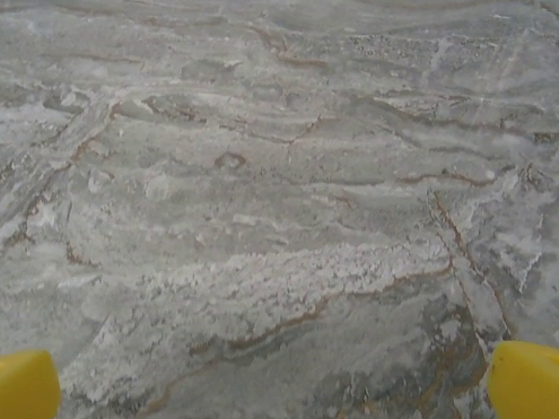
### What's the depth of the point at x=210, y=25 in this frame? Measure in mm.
approximately 292 millimetres

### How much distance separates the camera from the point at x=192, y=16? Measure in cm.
approximately 29.9 centimetres

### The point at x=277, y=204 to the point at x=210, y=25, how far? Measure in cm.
approximately 16.1 centimetres

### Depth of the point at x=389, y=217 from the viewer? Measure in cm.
approximately 19.5 centimetres

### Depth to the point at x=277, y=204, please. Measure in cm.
approximately 19.8 centimetres

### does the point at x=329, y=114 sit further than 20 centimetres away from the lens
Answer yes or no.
yes

